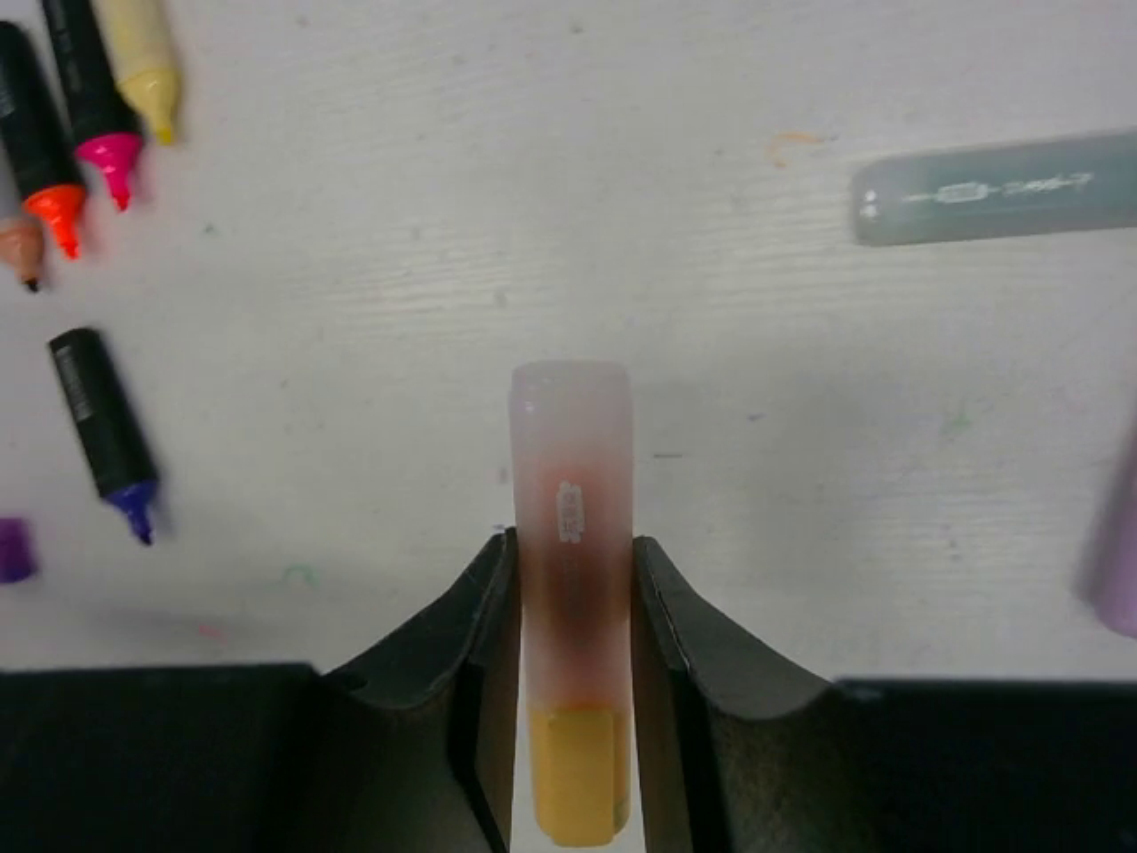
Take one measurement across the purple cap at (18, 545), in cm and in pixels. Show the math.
Physical size ~ 3.1 cm
Opposite edges: (18, 518), (18, 581)
Apparent size = 581 - 518 = 63 px
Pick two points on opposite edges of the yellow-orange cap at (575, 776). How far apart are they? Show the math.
Physical size ~ 2.0 cm
Opposite edges: (531, 779), (617, 774)
Apparent size = sqrt((617 - 531)**2 + (779 - 774)**2) = 86 px
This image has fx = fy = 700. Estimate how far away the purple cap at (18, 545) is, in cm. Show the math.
Distance from the camera = focal length * physical size / apparent size = 700 * 3.1 / 63 = 34.4 cm
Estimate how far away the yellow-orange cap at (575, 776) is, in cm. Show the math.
Distance from the camera = focal length * physical size / apparent size = 700 * 2.0 / 86 = 16.3 cm
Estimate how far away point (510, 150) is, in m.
0.244
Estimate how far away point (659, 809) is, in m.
0.095
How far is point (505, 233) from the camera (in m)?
0.249
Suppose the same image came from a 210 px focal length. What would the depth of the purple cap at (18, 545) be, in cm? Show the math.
Distance from the camera = focal length * physical size / apparent size = 210 * 3.1 / 63 = 10.3 cm
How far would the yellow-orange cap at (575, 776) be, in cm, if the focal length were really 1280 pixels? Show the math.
Distance from the camera = focal length * physical size / apparent size = 1280 * 2.0 / 86 = 29.8 cm
